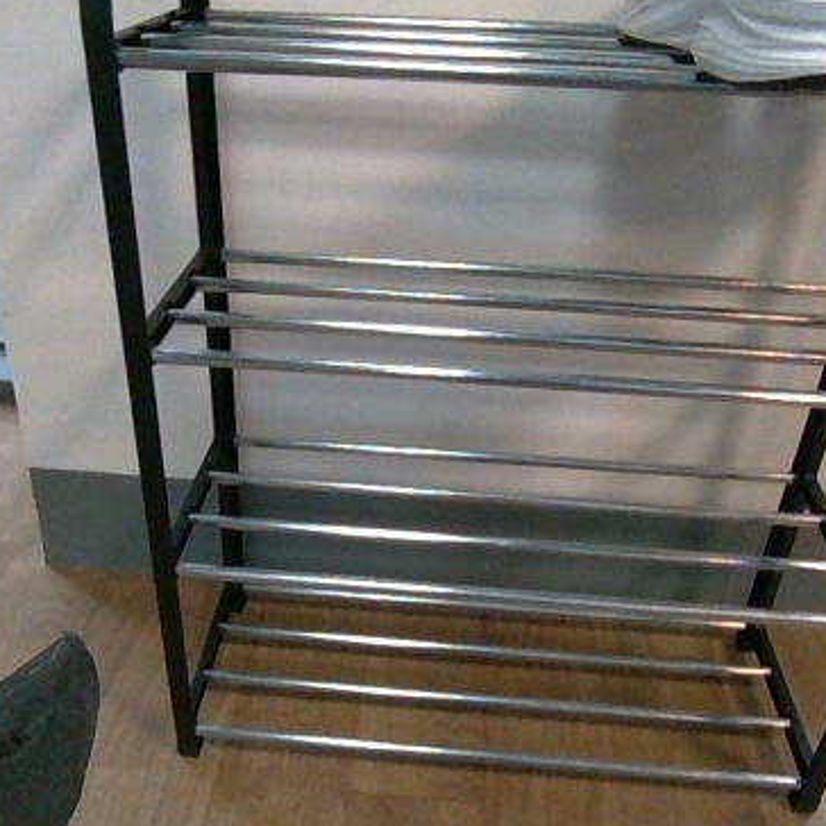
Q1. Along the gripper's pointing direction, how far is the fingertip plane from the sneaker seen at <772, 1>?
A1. Close to 0.335 m.

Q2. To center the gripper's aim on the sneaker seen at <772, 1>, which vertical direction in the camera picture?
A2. Move up in the image.

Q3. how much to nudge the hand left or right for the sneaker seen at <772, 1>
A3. 0.153 m right to line up with the sneaker seen at <772, 1>.

